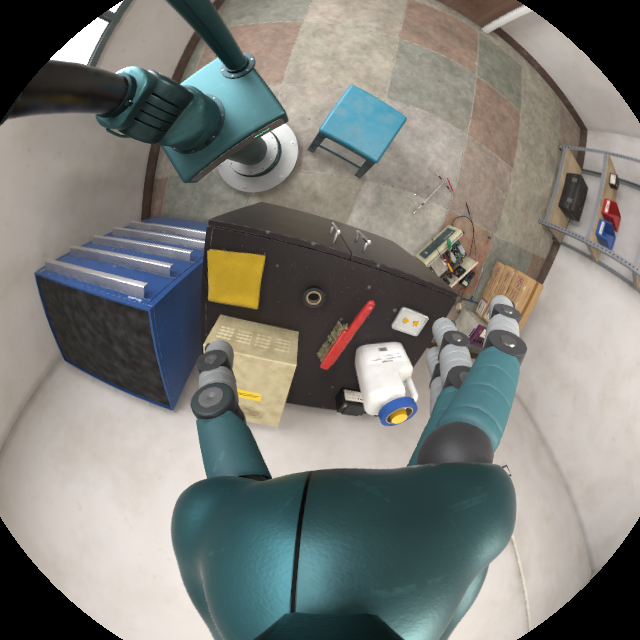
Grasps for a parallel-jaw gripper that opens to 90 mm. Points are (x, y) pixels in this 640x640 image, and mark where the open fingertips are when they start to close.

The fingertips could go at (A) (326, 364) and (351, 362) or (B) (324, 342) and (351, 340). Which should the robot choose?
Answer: B

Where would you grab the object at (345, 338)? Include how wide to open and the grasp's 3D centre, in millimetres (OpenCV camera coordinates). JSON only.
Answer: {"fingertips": [[330, 334], [350, 343]], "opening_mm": 73, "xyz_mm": [63, 58, 687]}

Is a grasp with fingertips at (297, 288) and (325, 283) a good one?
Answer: No

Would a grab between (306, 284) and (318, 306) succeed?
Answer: Yes

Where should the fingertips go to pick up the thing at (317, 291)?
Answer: [[298, 295], [327, 294]]

